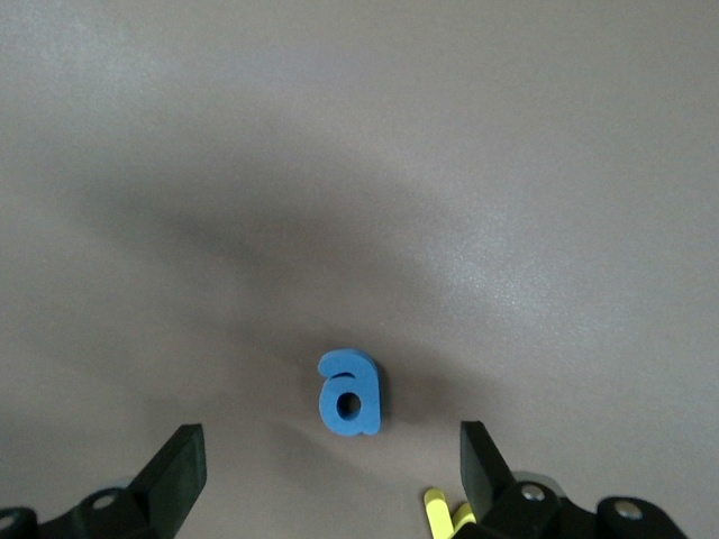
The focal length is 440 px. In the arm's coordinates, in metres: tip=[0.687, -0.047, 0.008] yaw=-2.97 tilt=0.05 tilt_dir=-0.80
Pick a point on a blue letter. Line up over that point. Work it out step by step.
Blue letter: at (348, 370)
Spot straight below the gripper: (334, 424)
Error right in the image: about 0.006 m
Error up in the image: about 0.021 m
Image right, in the arm's axes = (cos(yaw), sin(yaw)) = (cos(-2.97), sin(-2.97)) = (-0.985, -0.171)
Image up, in the arm's axes = (-sin(yaw), cos(yaw)) = (0.171, -0.985)
Move = error right * image right + error up * image up = 0.006 * (-0.985, -0.171) + 0.021 * (0.171, -0.985) = (-0.002, -0.022) m
Target = tip + move = (0.687, -0.047) + (-0.002, -0.022) = (0.685, -0.069) m
Distance to move = sqrt((-0.002)^2 + (-0.022)^2) = 0.022 m
Lined up before moving (within 0.02 m)? 0.022 >= 0.02, so no
